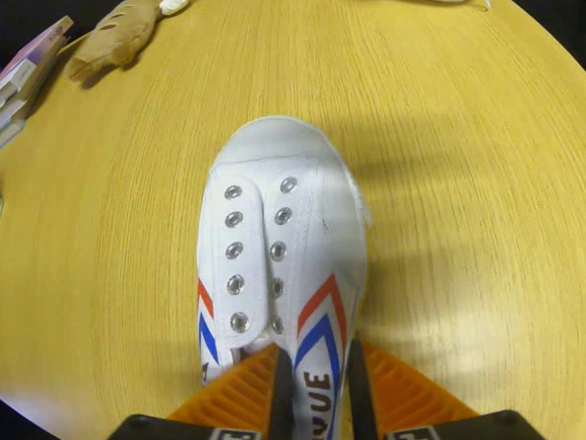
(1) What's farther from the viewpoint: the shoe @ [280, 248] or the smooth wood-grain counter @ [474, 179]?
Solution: the smooth wood-grain counter
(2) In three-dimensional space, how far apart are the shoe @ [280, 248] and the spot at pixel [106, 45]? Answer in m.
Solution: approx. 0.402 m
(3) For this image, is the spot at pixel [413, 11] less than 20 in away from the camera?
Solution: yes
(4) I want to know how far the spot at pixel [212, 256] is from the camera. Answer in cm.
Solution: approx. 14.5 cm
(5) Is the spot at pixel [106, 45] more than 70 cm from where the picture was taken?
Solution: no
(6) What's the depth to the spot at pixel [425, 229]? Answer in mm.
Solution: approx. 167 mm
